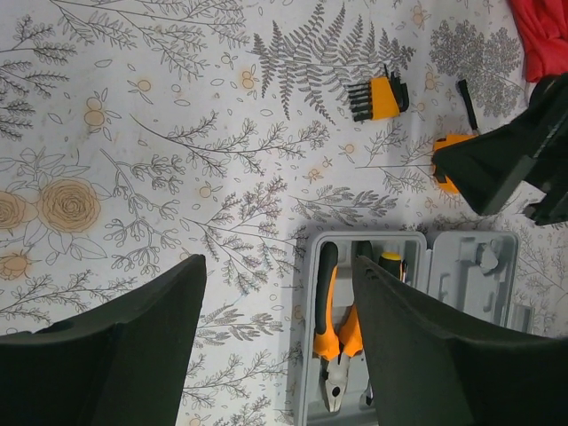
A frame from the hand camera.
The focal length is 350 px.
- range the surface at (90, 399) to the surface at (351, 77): 0.304 meters
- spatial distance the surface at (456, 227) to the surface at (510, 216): 0.080 meters
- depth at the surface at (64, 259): 0.249 meters
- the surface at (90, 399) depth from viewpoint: 0.063 meters
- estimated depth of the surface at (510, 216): 0.394 meters
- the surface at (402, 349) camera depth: 0.087 meters
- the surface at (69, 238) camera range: 0.248 meters
